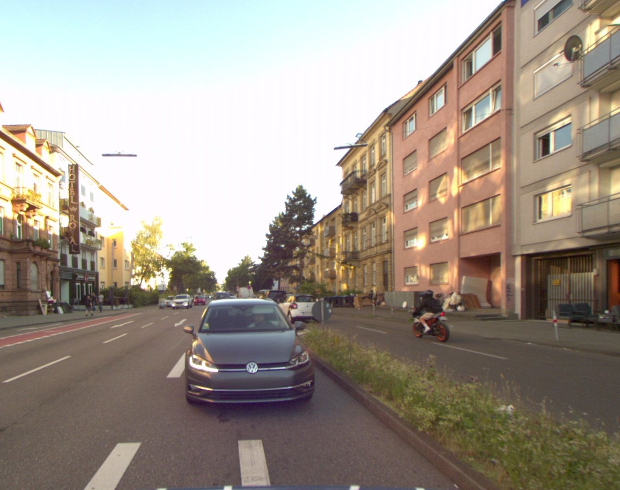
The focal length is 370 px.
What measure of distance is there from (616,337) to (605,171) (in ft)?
21.5

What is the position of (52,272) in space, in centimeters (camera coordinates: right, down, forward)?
(-2313, 219, 2942)

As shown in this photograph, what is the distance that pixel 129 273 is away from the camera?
160 feet

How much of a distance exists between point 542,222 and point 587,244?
8.36ft

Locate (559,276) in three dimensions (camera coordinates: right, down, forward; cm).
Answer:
(1066, 161, 1955)

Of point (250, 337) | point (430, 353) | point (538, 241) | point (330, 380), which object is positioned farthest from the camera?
point (538, 241)

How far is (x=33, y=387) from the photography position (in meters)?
5.89

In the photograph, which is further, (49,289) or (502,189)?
(49,289)

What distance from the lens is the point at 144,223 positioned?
168ft

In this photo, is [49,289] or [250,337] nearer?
[250,337]

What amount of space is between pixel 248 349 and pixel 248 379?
0.58m

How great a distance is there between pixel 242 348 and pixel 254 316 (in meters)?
1.35

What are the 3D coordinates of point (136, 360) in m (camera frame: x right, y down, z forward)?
(-4.50, 2.95, 8.67)

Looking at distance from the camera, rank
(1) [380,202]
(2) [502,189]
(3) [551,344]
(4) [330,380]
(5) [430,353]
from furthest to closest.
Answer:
(1) [380,202], (2) [502,189], (3) [551,344], (5) [430,353], (4) [330,380]

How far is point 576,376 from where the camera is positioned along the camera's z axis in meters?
8.55

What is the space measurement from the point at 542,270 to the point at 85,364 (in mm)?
20407

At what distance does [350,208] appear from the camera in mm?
45345

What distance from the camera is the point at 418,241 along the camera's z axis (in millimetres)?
30251

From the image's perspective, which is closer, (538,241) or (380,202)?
(538,241)

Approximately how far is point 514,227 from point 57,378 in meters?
21.0

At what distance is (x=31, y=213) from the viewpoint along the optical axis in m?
26.0

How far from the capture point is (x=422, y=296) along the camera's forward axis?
91.4 feet

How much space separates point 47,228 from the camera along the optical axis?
96.4ft
